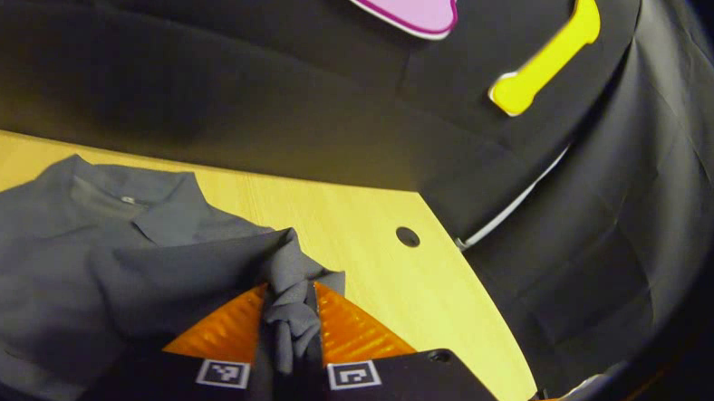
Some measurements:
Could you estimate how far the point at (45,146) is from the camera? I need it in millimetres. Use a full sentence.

The point at (45,146) appears at a camera distance of 221 mm.

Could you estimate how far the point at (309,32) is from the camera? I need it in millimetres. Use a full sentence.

The point at (309,32) appears at a camera distance of 208 mm.

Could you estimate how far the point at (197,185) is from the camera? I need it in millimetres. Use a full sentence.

The point at (197,185) appears at a camera distance of 360 mm.

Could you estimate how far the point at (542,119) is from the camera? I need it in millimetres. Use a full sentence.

The point at (542,119) appears at a camera distance of 468 mm.

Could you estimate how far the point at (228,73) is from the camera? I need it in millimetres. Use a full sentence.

The point at (228,73) appears at a camera distance of 224 mm.

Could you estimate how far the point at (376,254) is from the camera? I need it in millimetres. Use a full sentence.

The point at (376,254) appears at a camera distance of 443 mm.

